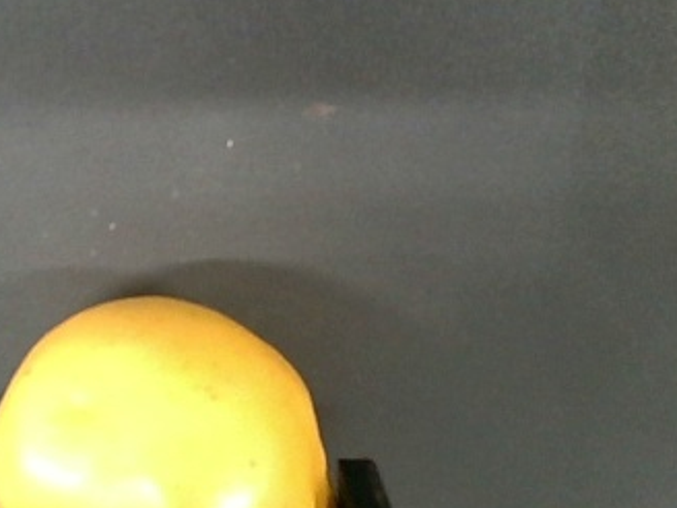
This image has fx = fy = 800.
* **farthest of the surface at (x=211, y=232) and the yellow-orange potato seen at (x=164, y=492):** The surface at (x=211, y=232)
* **the surface at (x=153, y=459) depth estimate:** 11.6 centimeters
* **est. distance the surface at (x=581, y=259) to the surface at (x=170, y=312):** 7.5 centimeters
* **depth at the surface at (x=29, y=60):** 12.0 centimeters
* **farther of the surface at (x=170, y=312) and the surface at (x=591, y=329):** The surface at (x=591, y=329)
* **camera range to the surface at (x=581, y=259):** 15.2 centimeters
* **measured depth of the surface at (x=91, y=418):** 11.8 centimeters
